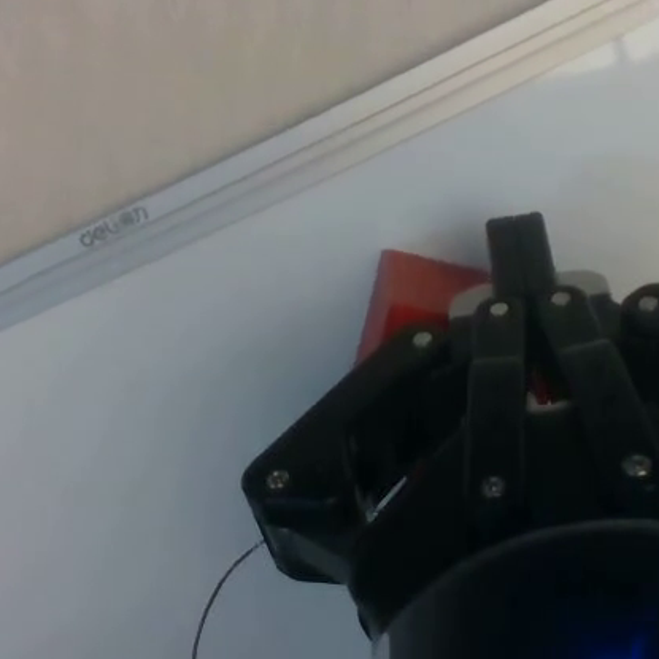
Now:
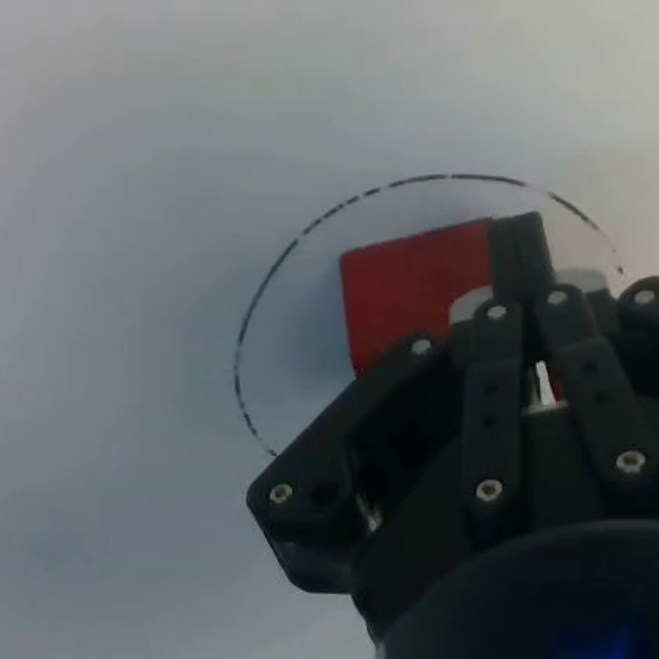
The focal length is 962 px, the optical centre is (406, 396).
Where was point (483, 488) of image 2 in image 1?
moved
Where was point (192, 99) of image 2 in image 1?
[118, 483]
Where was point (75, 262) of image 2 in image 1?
[47, 620]
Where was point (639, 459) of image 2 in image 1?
moved
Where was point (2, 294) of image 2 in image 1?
out of view
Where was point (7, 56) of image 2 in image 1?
out of view
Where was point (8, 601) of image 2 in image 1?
out of view
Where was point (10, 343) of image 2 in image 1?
out of view
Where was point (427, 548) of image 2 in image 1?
moved
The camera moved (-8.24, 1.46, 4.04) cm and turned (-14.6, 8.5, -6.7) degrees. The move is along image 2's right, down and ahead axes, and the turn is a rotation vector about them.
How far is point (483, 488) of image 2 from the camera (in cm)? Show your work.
Match in image 1: it moved, so can't triangulate
Depth: about 13.7 cm
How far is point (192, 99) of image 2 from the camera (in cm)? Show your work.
Match in image 1: (118, 483)
Lens distortion: small
Without the rotation = (118, 483) rotated by (14.6, -8.5, 6.7) degrees = (-46, 188)
Disparity in x = -46 - 192 = -238 px
Pixels from centre = -46 - 406 = -452 px
Depth = (focal length * move right - pixels from centre * move ahead) / disparity = (962 * (-8.24) - (-452) * 4.04) / (-238) = (-7926.88 - (-1826.08)) / (-238) = -6100.8 / (-238) = 25.6 cm
